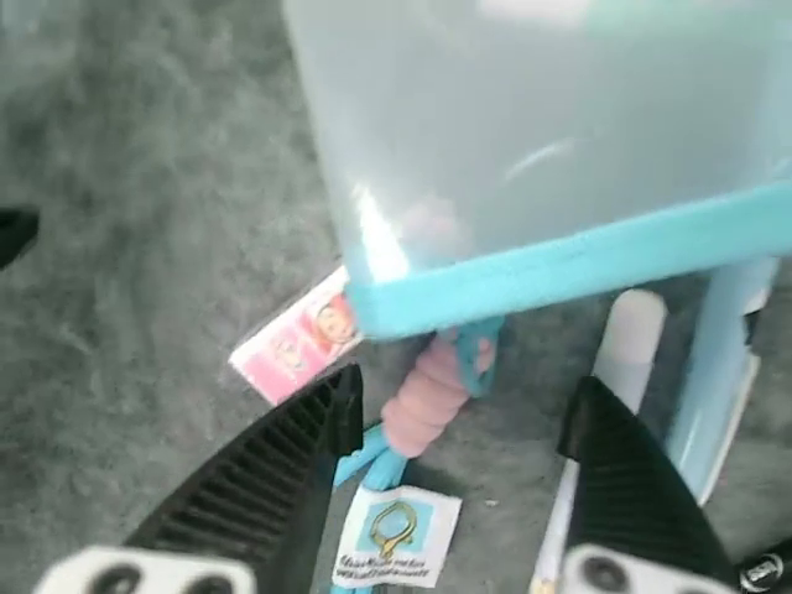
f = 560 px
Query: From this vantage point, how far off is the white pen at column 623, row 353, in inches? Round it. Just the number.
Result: 5
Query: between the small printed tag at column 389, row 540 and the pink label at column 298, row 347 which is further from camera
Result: small printed tag
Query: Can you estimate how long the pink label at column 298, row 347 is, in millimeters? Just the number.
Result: 29
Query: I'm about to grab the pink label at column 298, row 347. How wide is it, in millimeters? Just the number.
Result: 15
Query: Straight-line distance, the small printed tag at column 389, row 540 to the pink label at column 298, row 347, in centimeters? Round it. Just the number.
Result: 6
